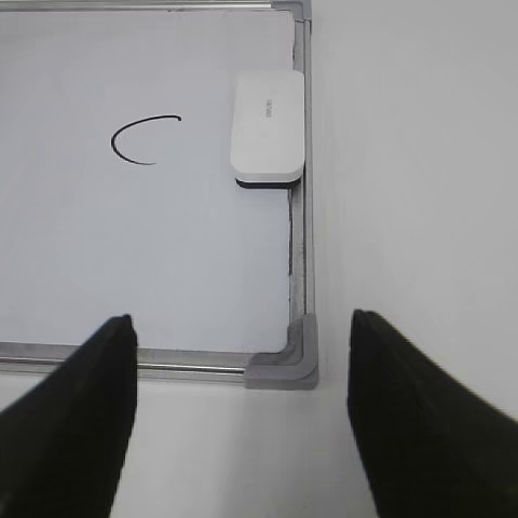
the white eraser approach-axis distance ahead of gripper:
334 mm.
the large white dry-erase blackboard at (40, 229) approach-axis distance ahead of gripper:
292 mm.
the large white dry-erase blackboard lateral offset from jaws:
153 mm left.
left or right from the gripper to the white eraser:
Right.
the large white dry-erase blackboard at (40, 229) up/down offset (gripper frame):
94 mm down.
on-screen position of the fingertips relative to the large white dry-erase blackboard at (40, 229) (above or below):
Below.
